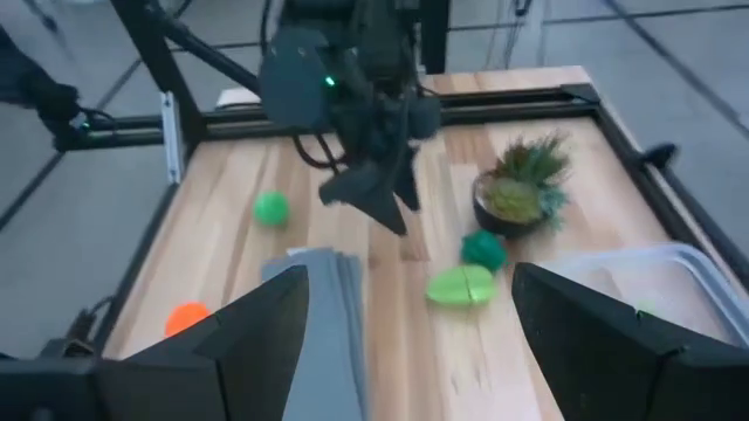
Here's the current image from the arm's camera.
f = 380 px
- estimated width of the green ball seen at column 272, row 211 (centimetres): 5.1
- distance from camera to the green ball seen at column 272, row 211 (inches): 21.3
